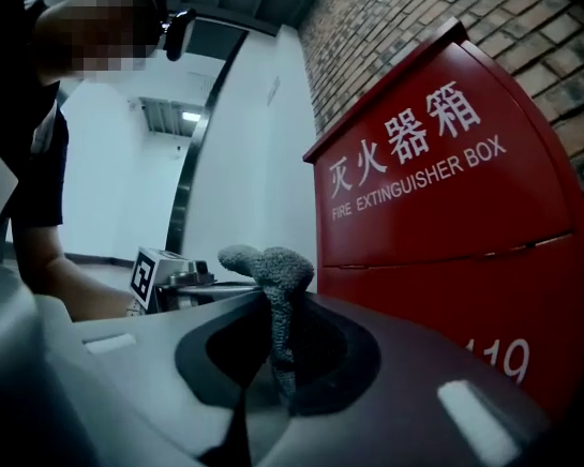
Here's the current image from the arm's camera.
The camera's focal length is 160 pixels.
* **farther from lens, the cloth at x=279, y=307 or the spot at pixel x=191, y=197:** spot at pixel x=191, y=197
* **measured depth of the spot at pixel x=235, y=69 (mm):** 704
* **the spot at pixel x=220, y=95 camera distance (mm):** 649
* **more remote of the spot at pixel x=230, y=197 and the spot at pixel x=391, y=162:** spot at pixel x=230, y=197
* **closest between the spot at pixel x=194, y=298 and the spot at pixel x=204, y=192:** spot at pixel x=194, y=298
